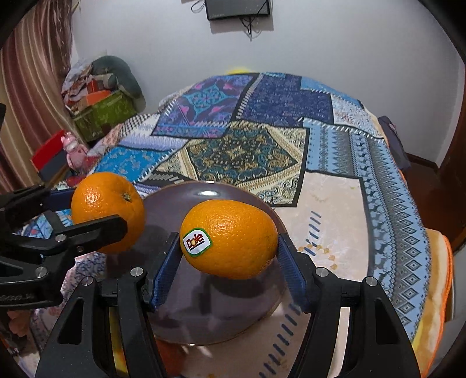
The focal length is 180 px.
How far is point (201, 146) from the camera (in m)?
0.340
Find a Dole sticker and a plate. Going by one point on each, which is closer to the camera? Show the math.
Dole sticker: at (196, 242), depth: about 8.8 cm
Plate: at (172, 203), depth: about 22.0 cm
Compare the depths: 8.8 < 22.0
Closer: Dole sticker
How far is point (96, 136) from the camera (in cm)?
115.2
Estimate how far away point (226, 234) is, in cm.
8.6
